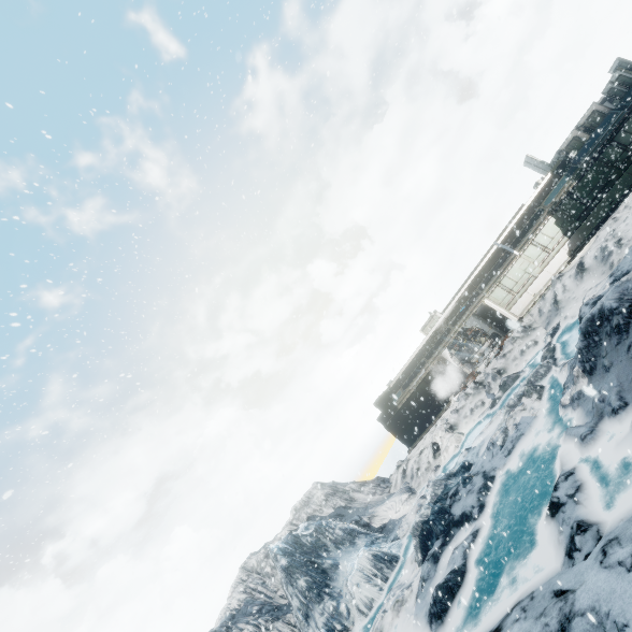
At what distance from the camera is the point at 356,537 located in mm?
21838

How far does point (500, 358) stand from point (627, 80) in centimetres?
1941

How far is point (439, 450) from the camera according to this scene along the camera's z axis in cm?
2356

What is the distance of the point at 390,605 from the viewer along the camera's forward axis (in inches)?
553

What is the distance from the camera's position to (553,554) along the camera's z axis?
832 centimetres

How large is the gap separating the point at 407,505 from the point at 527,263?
18402 mm

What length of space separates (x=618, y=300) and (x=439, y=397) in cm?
1946

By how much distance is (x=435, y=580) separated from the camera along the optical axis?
12.4 metres

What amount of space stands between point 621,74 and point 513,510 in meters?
27.0

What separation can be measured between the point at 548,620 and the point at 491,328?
72.5ft

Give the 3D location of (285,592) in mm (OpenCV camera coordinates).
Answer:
(-1881, 17135, 21820)

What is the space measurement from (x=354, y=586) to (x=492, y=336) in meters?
23.8

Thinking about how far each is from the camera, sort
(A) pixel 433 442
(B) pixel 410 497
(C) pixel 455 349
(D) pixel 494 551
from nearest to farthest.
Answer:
(D) pixel 494 551 → (B) pixel 410 497 → (A) pixel 433 442 → (C) pixel 455 349

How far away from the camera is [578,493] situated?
8678mm

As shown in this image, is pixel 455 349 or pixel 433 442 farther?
pixel 455 349

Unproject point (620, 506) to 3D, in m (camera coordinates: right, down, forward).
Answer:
(6.55, 4.09, 7.56)

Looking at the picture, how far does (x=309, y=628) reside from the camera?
60.8 ft

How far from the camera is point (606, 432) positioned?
950 cm

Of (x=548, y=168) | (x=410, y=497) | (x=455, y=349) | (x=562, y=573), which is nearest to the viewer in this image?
(x=562, y=573)

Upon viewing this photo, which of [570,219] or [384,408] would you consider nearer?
[570,219]

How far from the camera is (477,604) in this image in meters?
9.90

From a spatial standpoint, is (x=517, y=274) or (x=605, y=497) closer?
(x=605, y=497)

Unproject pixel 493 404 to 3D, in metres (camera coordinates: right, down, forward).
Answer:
(10.44, 5.17, 20.40)
